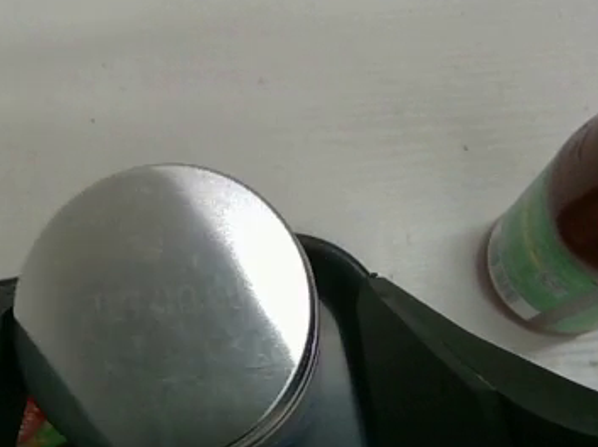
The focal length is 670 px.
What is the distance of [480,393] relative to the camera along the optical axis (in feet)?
0.282

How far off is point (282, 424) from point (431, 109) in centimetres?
19.9

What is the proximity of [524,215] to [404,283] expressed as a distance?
69 mm

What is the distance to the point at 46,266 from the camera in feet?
0.408

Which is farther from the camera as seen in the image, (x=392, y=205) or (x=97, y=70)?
(x=97, y=70)

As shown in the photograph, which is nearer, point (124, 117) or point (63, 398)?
point (63, 398)

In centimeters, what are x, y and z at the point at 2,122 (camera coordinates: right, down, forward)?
(-13.9, -4.7, 29.9)

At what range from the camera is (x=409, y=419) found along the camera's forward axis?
0.114 m

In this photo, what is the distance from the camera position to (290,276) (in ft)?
0.404

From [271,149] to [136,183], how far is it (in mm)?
167

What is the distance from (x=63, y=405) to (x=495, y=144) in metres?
0.224

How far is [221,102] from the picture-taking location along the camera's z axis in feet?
0.983

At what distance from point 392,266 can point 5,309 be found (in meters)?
0.181

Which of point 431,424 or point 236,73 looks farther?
point 236,73

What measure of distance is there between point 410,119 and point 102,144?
13.7 cm

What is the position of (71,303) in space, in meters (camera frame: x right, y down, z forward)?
(-0.043, 0.015, 0.122)

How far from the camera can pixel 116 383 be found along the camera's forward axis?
11.8 centimetres

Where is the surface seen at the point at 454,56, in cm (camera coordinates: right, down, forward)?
(6.9, -7.4, 30.5)

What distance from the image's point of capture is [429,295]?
273 mm

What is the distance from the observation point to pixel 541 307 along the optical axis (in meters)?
0.232

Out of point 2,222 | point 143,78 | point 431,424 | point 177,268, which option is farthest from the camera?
point 143,78

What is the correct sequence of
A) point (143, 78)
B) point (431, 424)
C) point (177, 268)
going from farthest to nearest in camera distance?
point (143, 78), point (177, 268), point (431, 424)

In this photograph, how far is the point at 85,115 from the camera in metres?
0.299
